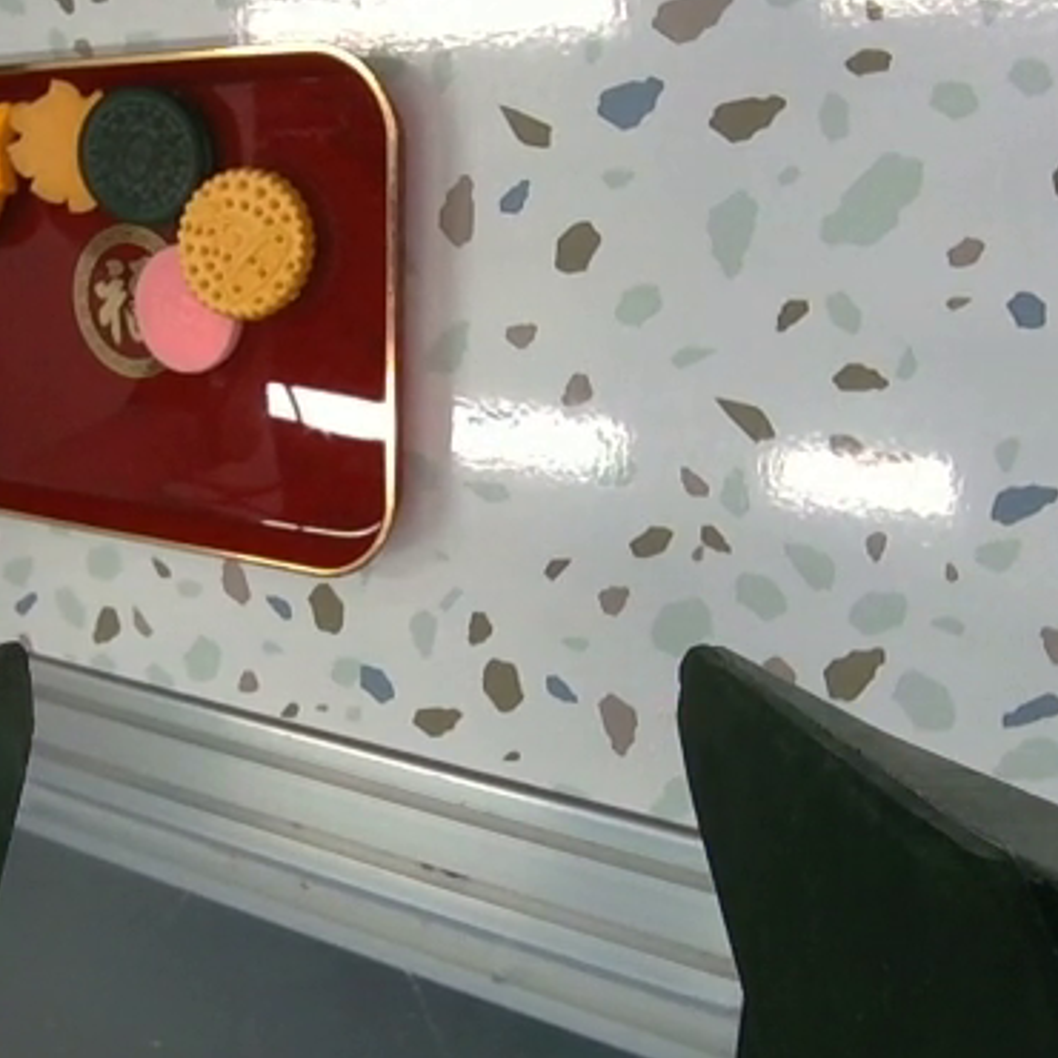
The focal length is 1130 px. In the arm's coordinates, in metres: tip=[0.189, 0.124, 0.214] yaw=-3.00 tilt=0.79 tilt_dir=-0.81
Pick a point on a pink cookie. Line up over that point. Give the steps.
Pink cookie: at (190, 335)
Going straight down, the gripper lands at: (725, 436)
Error right in the image ≈ -0.183 m
Error up in the image ≈ 0.021 m
Image right, in the arm's axes = (cos(yaw), sin(yaw)) = (cos(-3.00), sin(-3.00)) = (-0.990, -0.141)
Image up, in the arm's axes = (-sin(yaw), cos(yaw)) = (0.141, -0.990)
Move = error right × image right + error up × image up = -0.183 × (-0.990, -0.141) + 0.021 × (0.141, -0.990) = (0.184, 0.005) m
New position = tip + move = (0.189, 0.124) + (0.184, 0.005) = (0.373, 0.129) m
Length of the move = √(0.184² + 0.005²) = 0.184 m
Lined up before the move (within 0.02 m)? 0.184 ≥ 0.02, so no
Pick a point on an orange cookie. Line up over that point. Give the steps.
Orange cookie: at (247, 227)
Going straight down, the gripper lands at: (725, 436)
Error right in the image ≈ -0.151 m
Error up in the image ≈ 0.058 m
Image right, in the arm's axes = (cos(yaw), sin(yaw)) = (cos(-3.00), sin(-3.00)) = (-0.990, -0.141)
Image up, in the arm's axes = (-sin(yaw), cos(yaw)) = (0.141, -0.990)
Move = error right × image right + error up × image up = -0.151 × (-0.990, -0.141) + 0.058 × (0.141, -0.990) = (0.158, -0.036) m
New position = tip + move = (0.189, 0.124) + (0.158, -0.036) = (0.347, 0.088) m
Length of the move = √(0.158² + (-0.036)²) = 0.162 m
Lined up before the move (within 0.02 m)? 0.162 ≥ 0.02, so no
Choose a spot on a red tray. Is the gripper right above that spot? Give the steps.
Red tray: at (38, 413)
Going straight down, the gripper lands at: (725, 436)
Error right in the image ≈ -0.269 m
Error up in the image ≈ -0.014 m (measured in the arm's xy plane; from this camera angle, the point appears above the landing spot)
Image right, in the arm's axes = (cos(yaw), sin(yaw)) = (cos(-3.00), sin(-3.00)) = (-0.990, -0.141)
Image up, in the arm's axes = (-sin(yaw), cos(yaw)) = (0.141, -0.990)
Move = error right × image right + error up × image up = -0.269 × (-0.990, -0.141) + (-0.014) × (0.141, -0.990) = (0.264, 0.052) m
New position = tip + move = (0.189, 0.124) + (0.264, 0.052) = (0.453, 0.176) m
Length of the move = √(0.264² + 0.052²) = 0.269 m
Lined up (within 0.02 m)? 0.269 ≥ 0.02, so no
